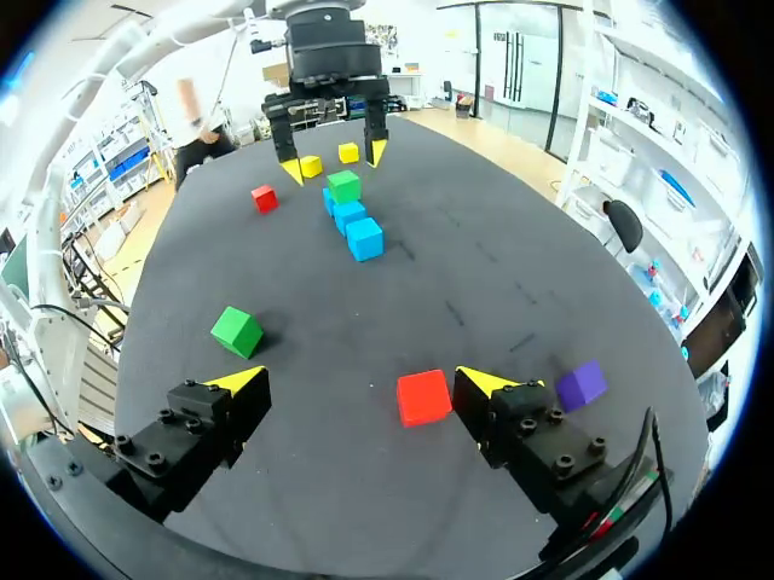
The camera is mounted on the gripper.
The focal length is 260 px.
How broad is the blue cube at pixel 364,235?
A) 2.0 centimeters
B) 3.5 centimeters
Answer: B) 3.5 centimeters
depth of the purple cube at pixel 578,387
A) 13.3 centimeters
B) 19.2 centimeters
Answer: A) 13.3 centimeters
Compute the depth of the red cube at pixel 423,393 in camera coordinates.
A) 14.7 centimeters
B) 31.4 centimeters
C) 6.9 centimeters
D) 67.2 centimeters
Answer: A) 14.7 centimeters
Along the viewing direction, how far away is the blue cube at pixel 364,235?
A) 11.6 centimeters
B) 25.1 centimeters
Answer: B) 25.1 centimeters
